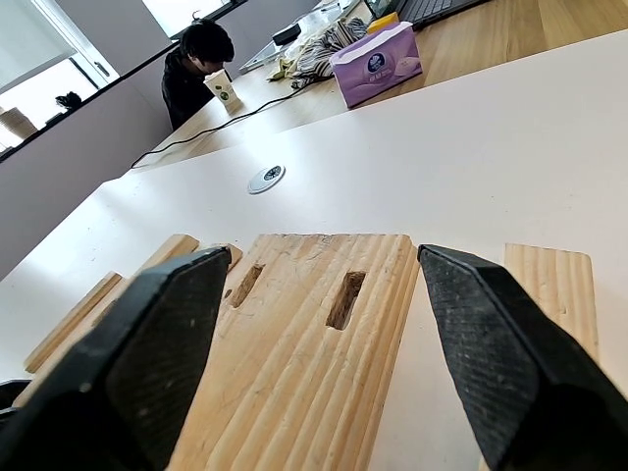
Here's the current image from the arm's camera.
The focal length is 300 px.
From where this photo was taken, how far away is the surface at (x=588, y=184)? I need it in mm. The distance from the camera to the surface at (x=588, y=184) is 174 mm.
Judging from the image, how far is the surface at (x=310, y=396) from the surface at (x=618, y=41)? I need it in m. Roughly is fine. The estimated distance from the surface at (x=618, y=41) to the surface at (x=310, y=396) is 0.37 m.
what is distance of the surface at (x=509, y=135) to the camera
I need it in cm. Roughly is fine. Measured from the camera, the surface at (x=509, y=135) is 23 cm away.
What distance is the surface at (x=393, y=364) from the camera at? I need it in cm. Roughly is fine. Relative to the camera, the surface at (x=393, y=364) sits at a depth of 15 cm.
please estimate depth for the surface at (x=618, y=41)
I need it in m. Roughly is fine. Looking through the camera, the surface at (x=618, y=41) is about 0.24 m away.
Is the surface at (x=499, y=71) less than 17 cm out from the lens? No.
